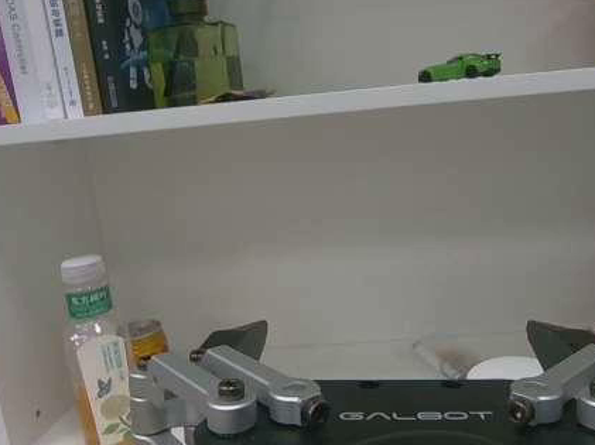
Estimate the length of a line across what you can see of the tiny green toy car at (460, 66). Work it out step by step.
Real size ≈ 7.6 cm
Opposite edges: (422, 71), (501, 62)
Size in the image = √((501 - 422)² + (71 - 62)²) = 80 px
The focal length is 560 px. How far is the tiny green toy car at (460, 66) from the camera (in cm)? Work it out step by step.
Distance from the camera = focal length × real size / size in the image = 560 × 7.6 / 80 = 53.2 cm
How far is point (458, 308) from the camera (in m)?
0.774
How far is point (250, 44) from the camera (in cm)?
72.0
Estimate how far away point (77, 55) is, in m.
0.547
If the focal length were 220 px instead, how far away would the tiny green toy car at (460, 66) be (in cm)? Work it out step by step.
Distance from the camera = focal length × real size / size in the image = 220 × 7.6 / 80 = 20.9 cm
